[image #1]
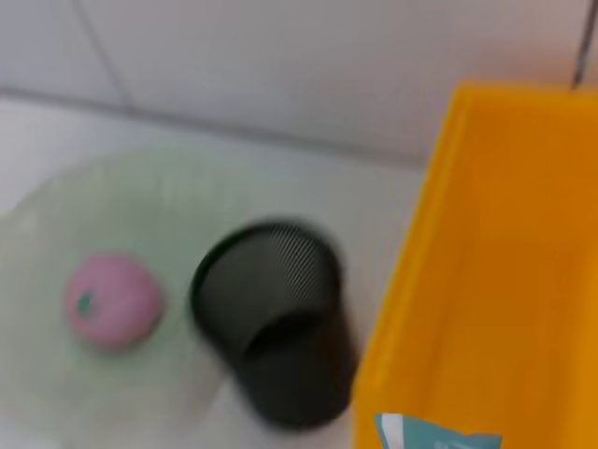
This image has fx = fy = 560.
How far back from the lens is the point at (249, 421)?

14.0 inches.

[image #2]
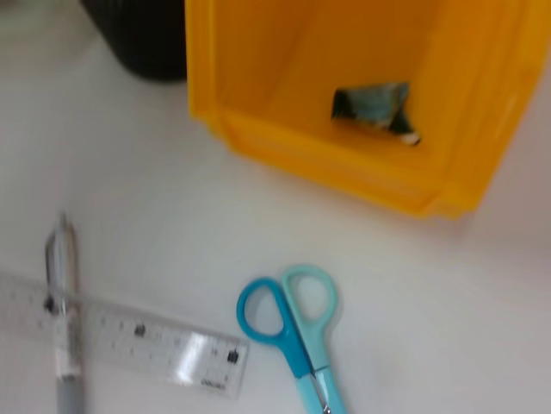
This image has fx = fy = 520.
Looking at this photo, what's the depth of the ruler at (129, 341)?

Roughly 10.7 inches.

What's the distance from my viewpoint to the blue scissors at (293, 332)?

10.3 inches or so.

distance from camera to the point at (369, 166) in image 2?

9.2 inches.

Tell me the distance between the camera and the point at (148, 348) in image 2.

Close to 10.6 inches.

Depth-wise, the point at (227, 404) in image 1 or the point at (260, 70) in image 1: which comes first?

The point at (227, 404) in image 1 is closer to the camera.

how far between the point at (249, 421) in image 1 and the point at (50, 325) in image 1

Looks like 6.8 inches.

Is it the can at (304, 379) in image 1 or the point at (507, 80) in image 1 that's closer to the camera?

Pretty sure it's the can at (304, 379) in image 1.

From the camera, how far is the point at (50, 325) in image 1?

About 16.6 inches.

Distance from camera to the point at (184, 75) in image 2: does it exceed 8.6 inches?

Yes.

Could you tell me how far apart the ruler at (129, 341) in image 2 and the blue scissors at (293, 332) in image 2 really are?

3.4 inches

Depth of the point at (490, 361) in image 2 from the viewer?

Around 10.1 inches.

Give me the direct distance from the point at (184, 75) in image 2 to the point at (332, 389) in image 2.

Roughly 8.0 inches in a straight line.

